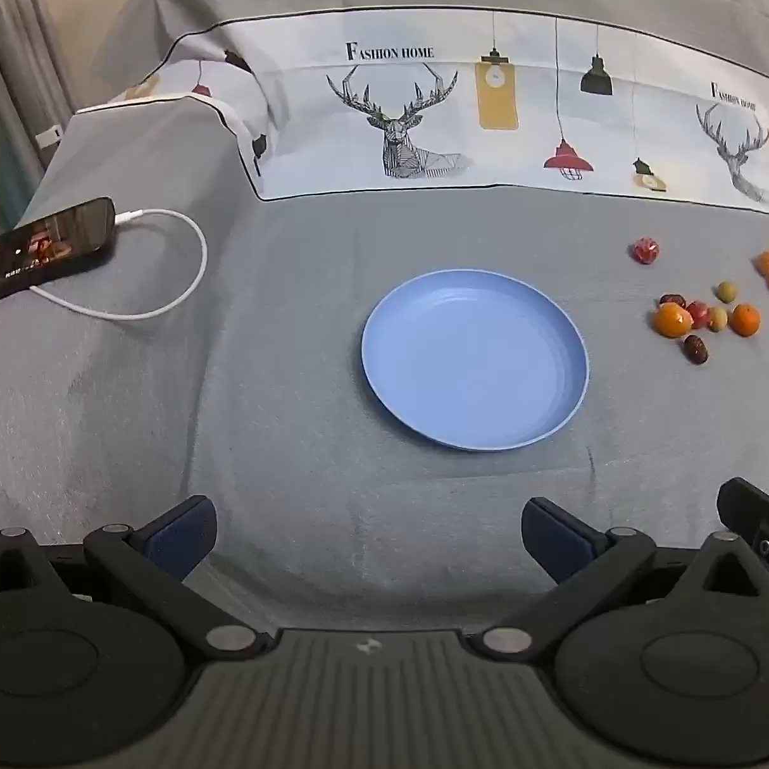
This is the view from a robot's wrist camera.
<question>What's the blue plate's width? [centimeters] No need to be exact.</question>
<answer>Around 20 cm across.</answer>
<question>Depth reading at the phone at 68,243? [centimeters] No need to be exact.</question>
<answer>About 28 cm from the camera.</answer>
